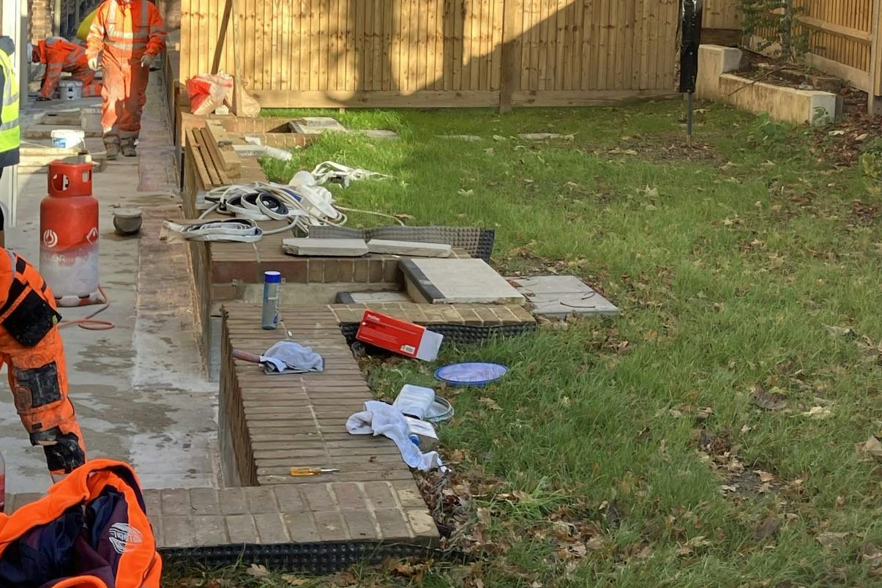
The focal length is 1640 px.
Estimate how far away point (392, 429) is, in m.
6.379
